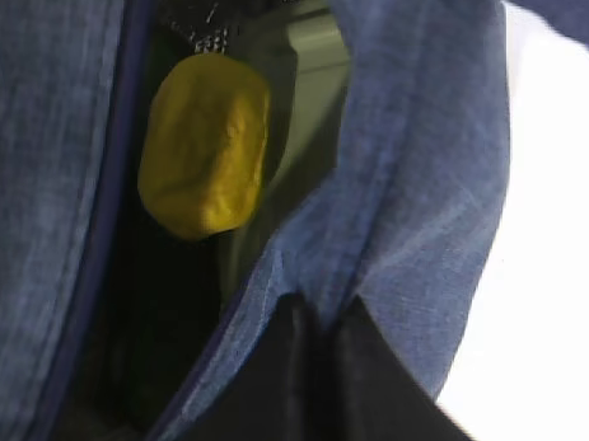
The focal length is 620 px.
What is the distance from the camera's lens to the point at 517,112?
30.9cm

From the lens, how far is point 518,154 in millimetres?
309

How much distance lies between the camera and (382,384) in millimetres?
85

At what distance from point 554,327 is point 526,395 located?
3.7cm

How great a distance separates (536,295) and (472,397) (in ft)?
0.197

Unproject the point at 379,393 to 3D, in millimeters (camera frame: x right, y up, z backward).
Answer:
(11, -23, -83)

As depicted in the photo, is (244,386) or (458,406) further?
(458,406)

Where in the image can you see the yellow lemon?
(204, 146)

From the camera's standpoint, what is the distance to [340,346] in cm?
9.6

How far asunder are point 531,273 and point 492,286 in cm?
2.0

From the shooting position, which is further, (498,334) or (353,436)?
(498,334)

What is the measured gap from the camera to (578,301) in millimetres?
304

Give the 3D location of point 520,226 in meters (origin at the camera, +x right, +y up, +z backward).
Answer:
(0.113, -0.003, -0.308)

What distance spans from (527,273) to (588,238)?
0.034 metres

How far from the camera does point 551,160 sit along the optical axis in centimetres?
30.6

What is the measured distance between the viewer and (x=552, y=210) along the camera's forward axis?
306 millimetres

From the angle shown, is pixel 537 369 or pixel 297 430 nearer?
pixel 297 430

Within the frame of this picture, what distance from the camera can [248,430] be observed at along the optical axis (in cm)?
7.5
